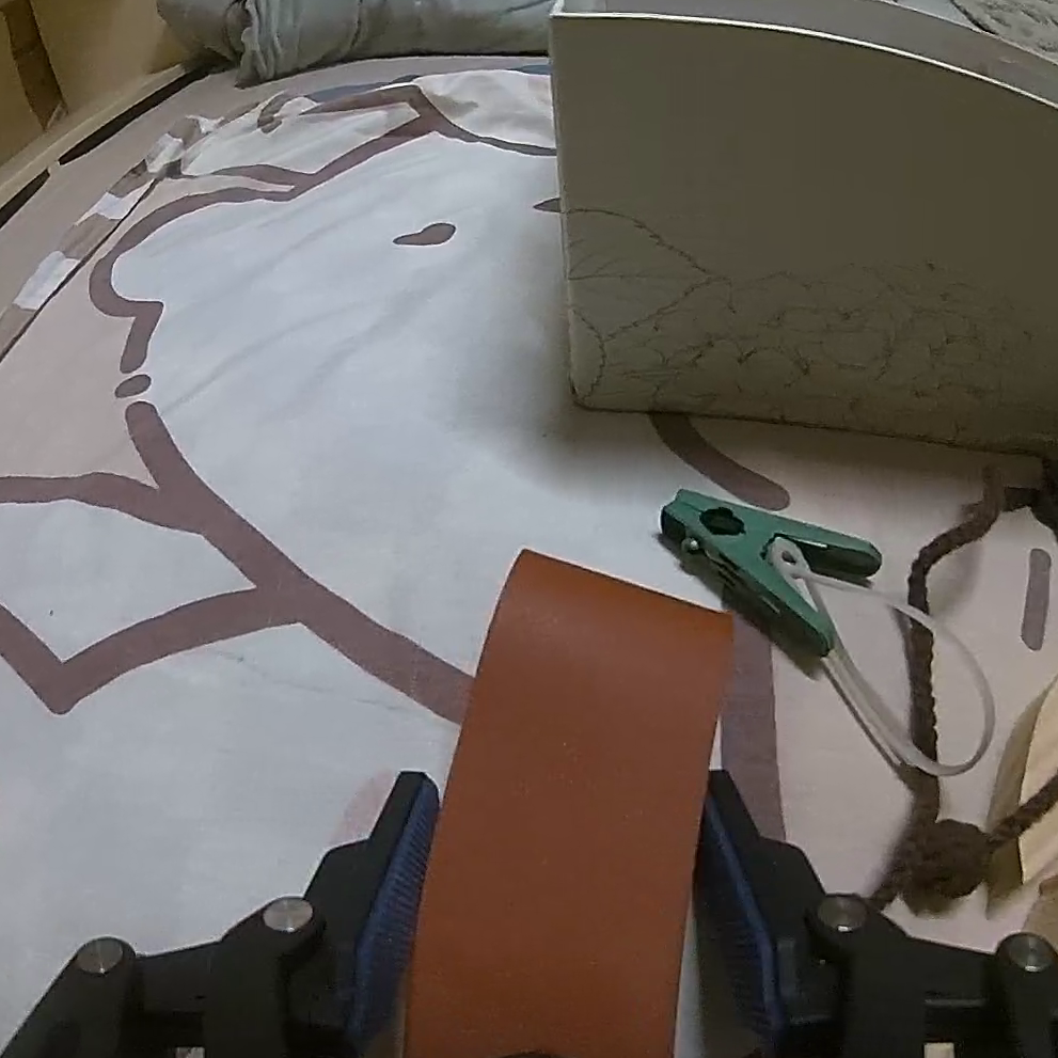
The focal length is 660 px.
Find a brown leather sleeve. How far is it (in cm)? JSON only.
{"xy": [554, 897], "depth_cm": 9.7}
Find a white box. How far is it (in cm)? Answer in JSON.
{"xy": [833, 207], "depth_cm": 11.5}
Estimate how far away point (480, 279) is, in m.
0.213
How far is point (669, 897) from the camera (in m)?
0.097
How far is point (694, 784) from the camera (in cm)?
10.5
